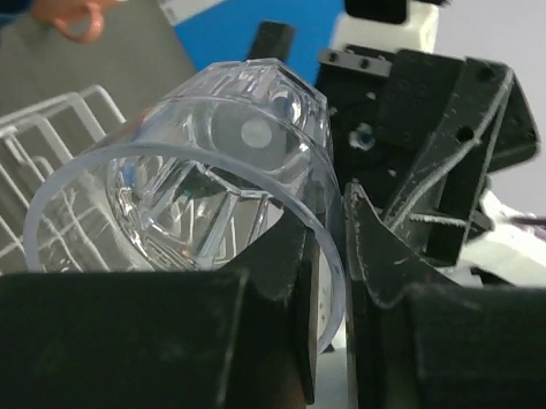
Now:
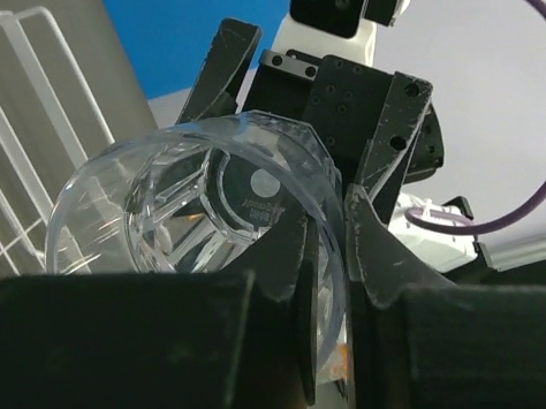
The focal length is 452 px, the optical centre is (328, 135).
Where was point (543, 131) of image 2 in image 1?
out of view
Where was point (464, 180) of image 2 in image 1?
out of view
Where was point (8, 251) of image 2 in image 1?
hidden
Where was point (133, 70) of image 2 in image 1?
hidden
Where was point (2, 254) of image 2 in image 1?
hidden
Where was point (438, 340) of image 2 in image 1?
on the gripper
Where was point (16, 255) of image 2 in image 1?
hidden
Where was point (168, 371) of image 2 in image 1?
on the gripper
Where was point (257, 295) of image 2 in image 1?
on the gripper
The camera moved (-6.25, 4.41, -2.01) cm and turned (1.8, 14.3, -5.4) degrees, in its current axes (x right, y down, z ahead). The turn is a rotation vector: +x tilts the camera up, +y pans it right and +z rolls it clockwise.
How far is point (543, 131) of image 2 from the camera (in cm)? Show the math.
Same point in image 1: out of view, so can't triangulate
Depth ≈ 82.0 cm
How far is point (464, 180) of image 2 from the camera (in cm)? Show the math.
Same point in image 1: out of view, so can't triangulate
Depth ≈ 85.1 cm
